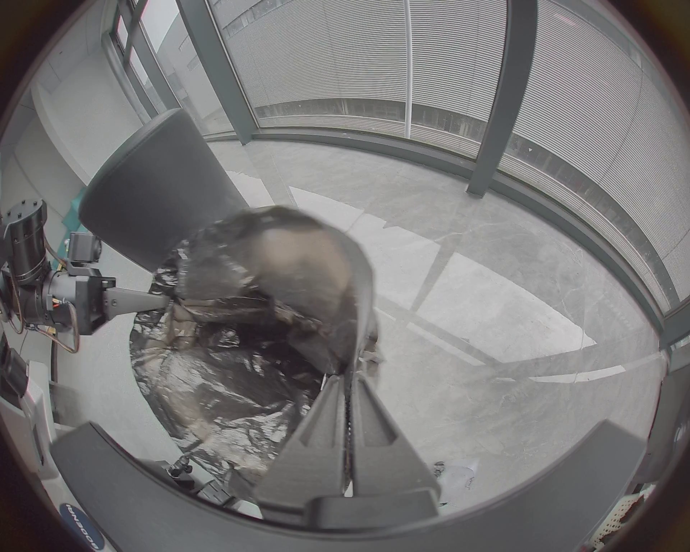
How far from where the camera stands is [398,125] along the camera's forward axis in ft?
2.140

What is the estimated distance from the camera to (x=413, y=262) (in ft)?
1.544

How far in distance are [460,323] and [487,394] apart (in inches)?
6.96

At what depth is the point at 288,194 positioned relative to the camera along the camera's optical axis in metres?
0.687

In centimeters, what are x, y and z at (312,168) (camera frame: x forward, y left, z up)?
(75.3, 14.7, 48.4)

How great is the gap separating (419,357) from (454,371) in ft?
0.283

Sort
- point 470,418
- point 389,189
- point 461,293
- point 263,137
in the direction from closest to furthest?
1. point 470,418
2. point 461,293
3. point 389,189
4. point 263,137

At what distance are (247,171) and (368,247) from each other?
2.816ft

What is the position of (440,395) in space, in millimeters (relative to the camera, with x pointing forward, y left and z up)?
(323, -199, -250)

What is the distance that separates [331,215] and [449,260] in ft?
1.267

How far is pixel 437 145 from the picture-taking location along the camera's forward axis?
62.8 centimetres

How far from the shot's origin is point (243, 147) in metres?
1.082

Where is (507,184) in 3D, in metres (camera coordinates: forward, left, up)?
(0.498, -0.590, 0.335)

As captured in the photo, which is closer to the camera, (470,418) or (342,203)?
(470,418)

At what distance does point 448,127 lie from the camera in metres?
0.537

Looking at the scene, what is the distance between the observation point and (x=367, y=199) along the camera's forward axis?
60.3cm

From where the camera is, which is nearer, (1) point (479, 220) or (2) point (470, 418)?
(2) point (470, 418)

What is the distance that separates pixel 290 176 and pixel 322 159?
17.3 cm

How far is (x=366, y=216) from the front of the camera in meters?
0.567

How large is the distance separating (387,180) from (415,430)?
0.754 meters

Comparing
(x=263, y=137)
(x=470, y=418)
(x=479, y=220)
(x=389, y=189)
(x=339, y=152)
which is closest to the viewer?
(x=470, y=418)

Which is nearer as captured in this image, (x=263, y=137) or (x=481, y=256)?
(x=481, y=256)

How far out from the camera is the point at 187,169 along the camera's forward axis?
0.246m
